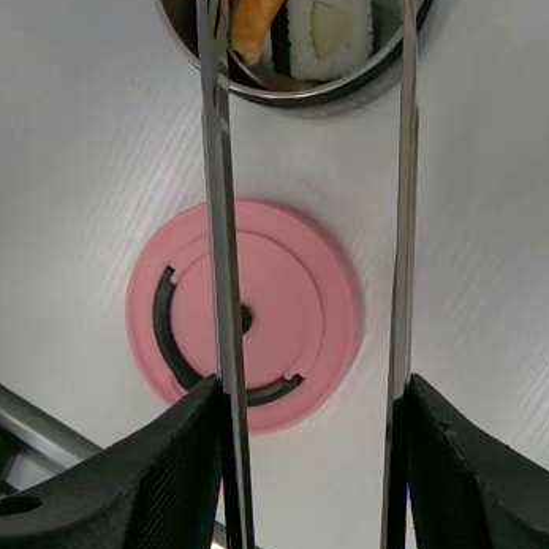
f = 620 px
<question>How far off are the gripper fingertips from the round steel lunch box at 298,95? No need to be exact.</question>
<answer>14 cm from the fingertips.</answer>
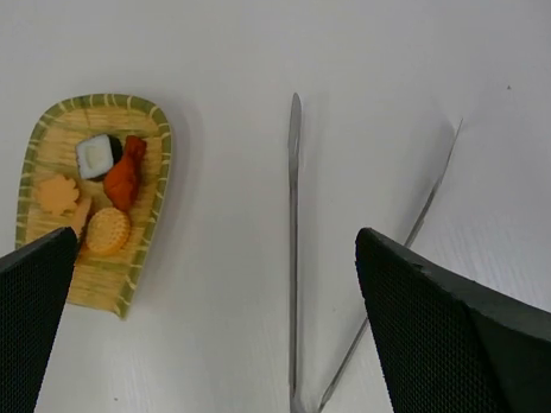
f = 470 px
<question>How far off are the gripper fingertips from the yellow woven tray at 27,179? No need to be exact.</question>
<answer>39 cm from the fingertips.</answer>
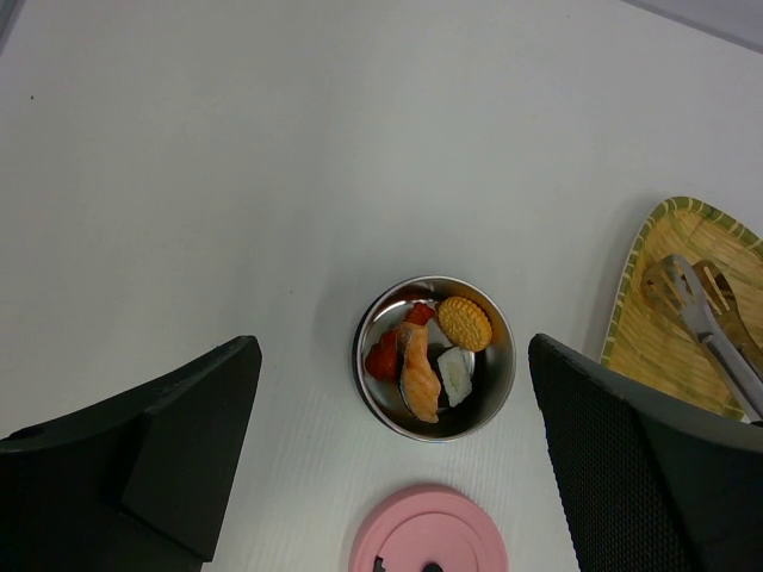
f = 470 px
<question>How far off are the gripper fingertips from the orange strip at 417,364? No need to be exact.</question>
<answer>19 cm from the fingertips.</answer>
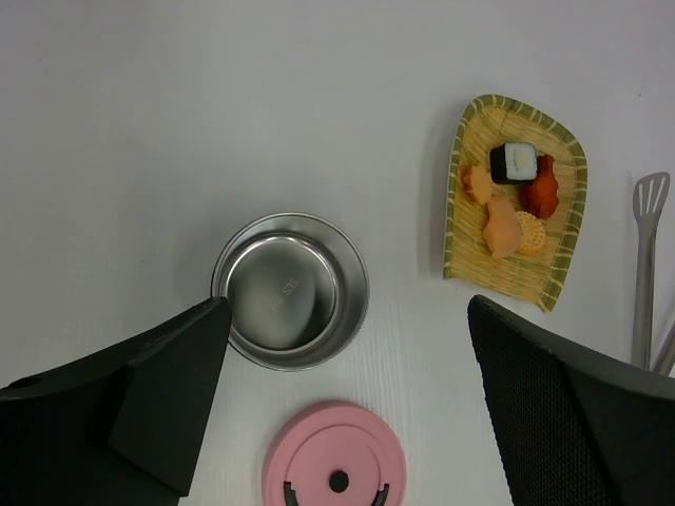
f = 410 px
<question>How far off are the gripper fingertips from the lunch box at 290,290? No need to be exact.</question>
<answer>22 cm from the fingertips.</answer>
